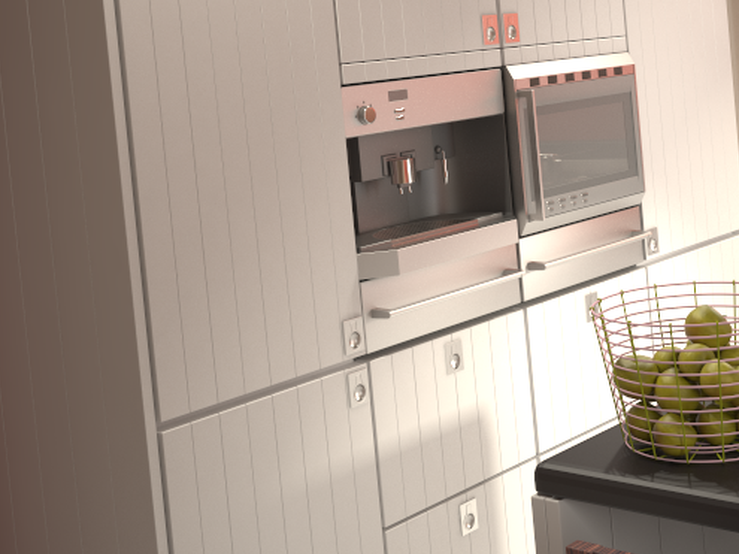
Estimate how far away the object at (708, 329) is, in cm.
219.3
